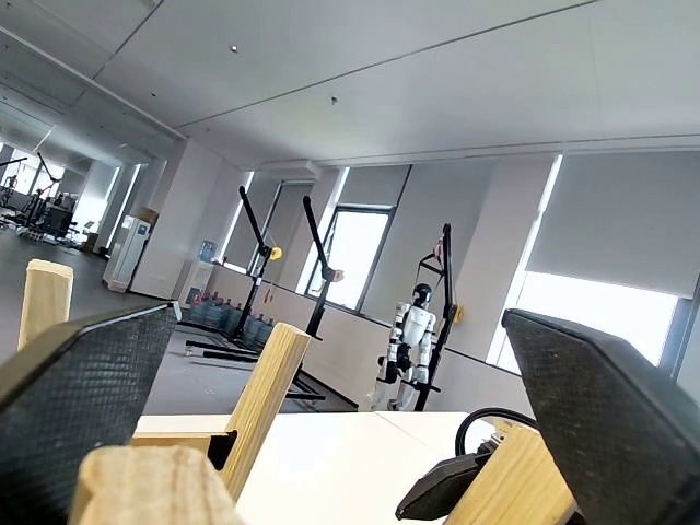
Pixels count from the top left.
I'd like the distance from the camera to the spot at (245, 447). 0.204 meters
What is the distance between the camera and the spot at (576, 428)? 0.064 meters
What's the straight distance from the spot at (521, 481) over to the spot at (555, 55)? 2.236 meters
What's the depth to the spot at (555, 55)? 1.698 meters
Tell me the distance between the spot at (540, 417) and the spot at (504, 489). 0.088 meters
